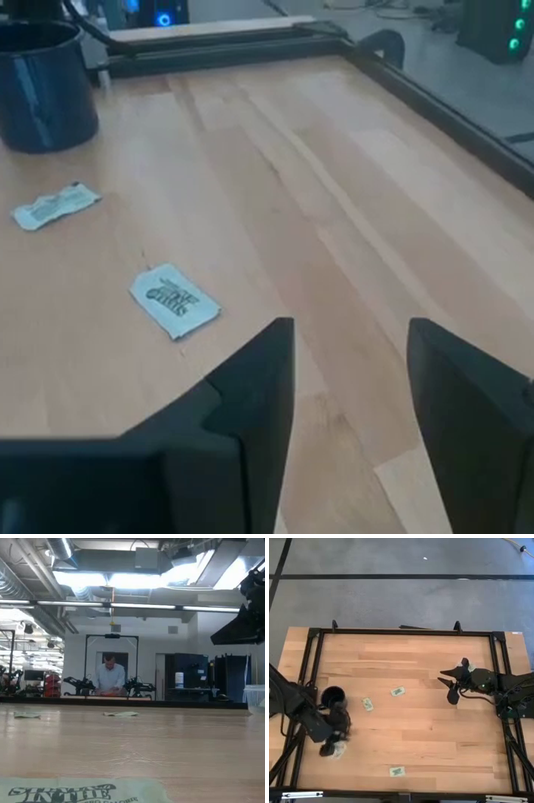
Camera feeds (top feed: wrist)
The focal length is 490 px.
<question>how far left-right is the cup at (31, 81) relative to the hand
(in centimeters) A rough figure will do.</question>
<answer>24 left</answer>
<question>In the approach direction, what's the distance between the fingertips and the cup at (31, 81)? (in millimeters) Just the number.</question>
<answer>327</answer>
